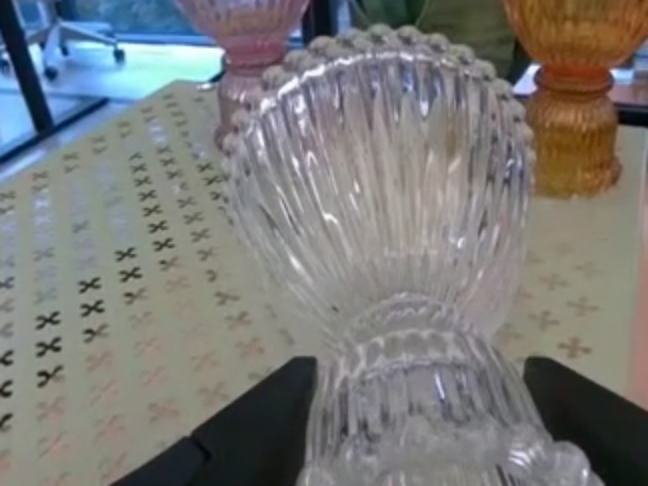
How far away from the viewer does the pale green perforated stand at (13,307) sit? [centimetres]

17.7 centimetres.

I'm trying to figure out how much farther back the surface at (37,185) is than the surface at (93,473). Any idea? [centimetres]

10.8 centimetres.

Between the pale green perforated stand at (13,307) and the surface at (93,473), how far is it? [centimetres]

6.8 centimetres.

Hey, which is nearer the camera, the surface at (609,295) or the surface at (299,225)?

The surface at (299,225).

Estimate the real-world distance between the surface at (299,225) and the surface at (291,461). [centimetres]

4.7 centimetres.

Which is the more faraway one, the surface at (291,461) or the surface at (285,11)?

The surface at (285,11).

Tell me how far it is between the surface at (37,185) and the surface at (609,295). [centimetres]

19.2 centimetres.

